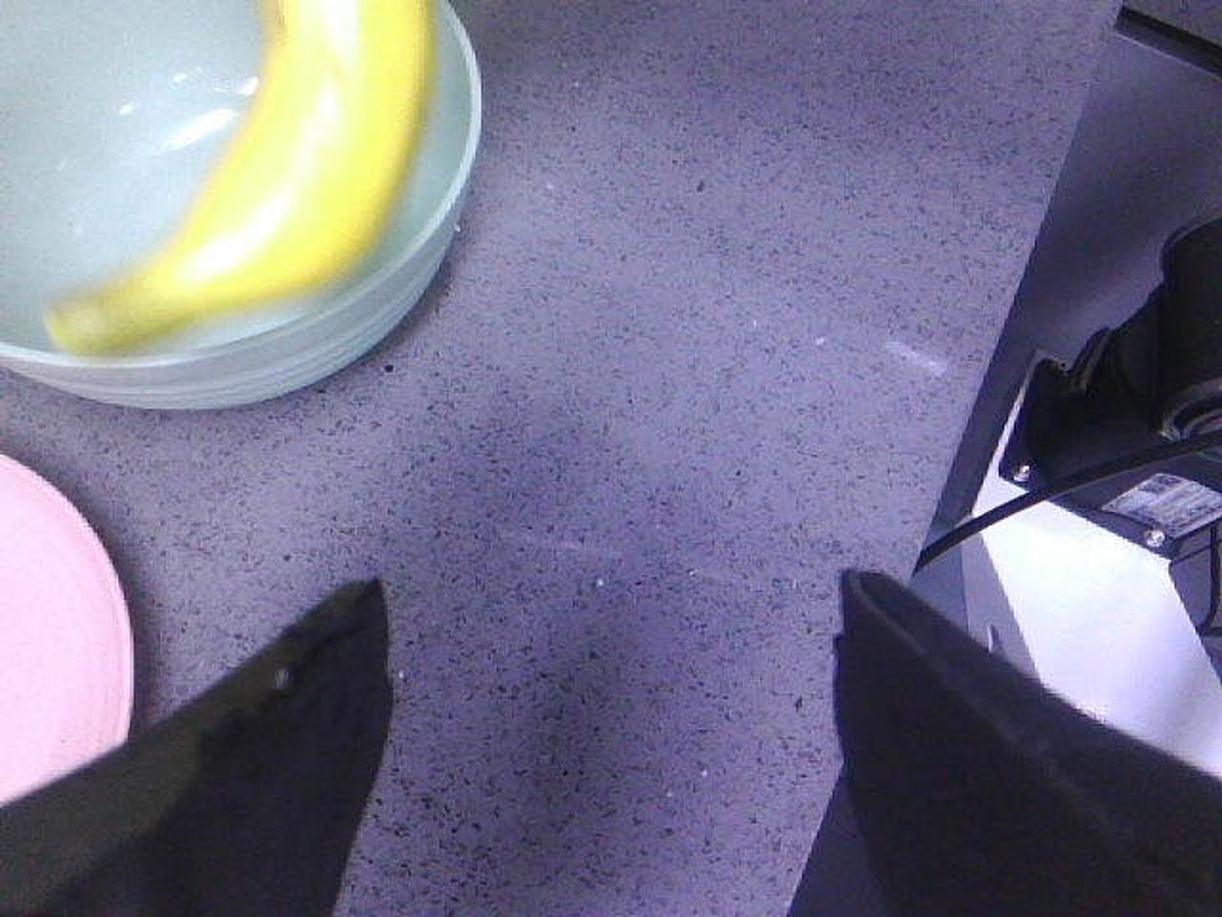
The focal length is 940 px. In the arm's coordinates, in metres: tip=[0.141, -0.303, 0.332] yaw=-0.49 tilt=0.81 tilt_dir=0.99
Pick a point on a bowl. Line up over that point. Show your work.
Bowl: pixel (125, 94)
Going straight down, the gripper lands at: (522, 804)
Offset right in the image: about -0.173 m
Offset up in the image: about 0.252 m
Image right, in the arm's axes = (cos(yaw), sin(yaw)) = (cos(-0.49), sin(-0.49)) = (0.882, -0.471)
Image up, in the arm's axes = (-sin(yaw), cos(yaw)) = (0.471, 0.882)
Move = offset right * image right + offset up * image up = -0.173 * (0.882, -0.471) + 0.252 * (0.471, 0.882) = (-0.034, 0.304) m
New position = tip + move = (0.141, -0.303) + (-0.034, 0.304) = (0.107, 0.001) m
Distance to move = sqrt((-0.034)^2 + 0.304^2) = 0.306 m
Lined up to begin with (within 0.02 m)? 0.306 >= 0.02, so no
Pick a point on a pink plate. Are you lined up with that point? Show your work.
Pink plate: pixel (65, 629)
Going straight down, the gripper lands at: (522, 804)
Offset right in the image: about -0.150 m
Offset up in the image: about 0.048 m
Image right, in the arm's axes = (cos(yaw), sin(yaw)) = (cos(-0.49), sin(-0.49)) = (0.882, -0.471)
Image up, in the arm's axes = (-sin(yaw), cos(yaw)) = (0.471, 0.882)
Move = offset right * image right + offset up * image up = -0.150 * (0.882, -0.471) + 0.048 * (0.471, 0.882) = (-0.110, 0.113) m
New position = tip + move = (0.141, -0.303) + (-0.110, 0.113) = (0.031, -0.190) m
Distance to move = sqrt((-0.110)^2 + 0.113^2) = 0.158 m
Lined up (within 0.02 m)? 0.158 >= 0.02, so no
